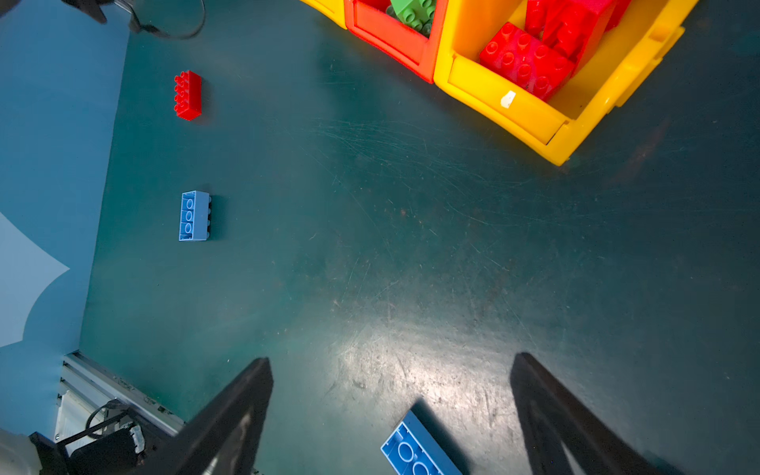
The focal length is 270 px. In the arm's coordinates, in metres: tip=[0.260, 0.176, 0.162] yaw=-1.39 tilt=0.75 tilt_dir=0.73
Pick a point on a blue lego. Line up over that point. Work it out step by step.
Blue lego: at (415, 456)
Where the gripper would land: (453, 310)
Gap right in the picture ≈ -0.033 m
Gap up in the picture ≈ -0.106 m
Picture right, in the arm's axes = (cos(yaw), sin(yaw)) = (cos(-1.39), sin(-1.39)) = (0.180, -0.984)
Picture up, in the arm's axes = (-sin(yaw), cos(yaw)) = (0.984, 0.180)
Move = gap right · picture right + gap up · picture up = -0.033 · (0.180, -0.984) + (-0.106) · (0.984, 0.180) = (-0.110, 0.013) m
New position = tip + move = (0.260, 0.176) + (-0.110, 0.013) = (0.150, 0.189) m
Length of the move = √((-0.110)² + 0.013²) = 0.111 m
Already lined up (within 0.02 m)? 0.111 ≥ 0.02, so no
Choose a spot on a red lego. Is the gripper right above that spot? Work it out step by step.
Red lego: at (515, 55)
Where the gripper would land: (453, 310)
Gap right in the picture ≈ 0.060 m
Gap up in the picture ≈ 0.184 m
Picture right, in the arm's axes = (cos(yaw), sin(yaw)) = (cos(-1.39), sin(-1.39)) = (0.180, -0.984)
Picture up, in the arm's axes = (-sin(yaw), cos(yaw)) = (0.984, 0.180)
Move = gap right · picture right + gap up · picture up = 0.060 · (0.180, -0.984) + 0.184 · (0.984, 0.180) = (0.192, -0.026) m
New position = tip + move = (0.260, 0.176) + (0.192, -0.026) = (0.452, 0.150) m
Length of the move = √(0.192² + (-0.026)²) = 0.194 m
Lined up (within 0.02 m)? 0.194 ≥ 0.02, so no
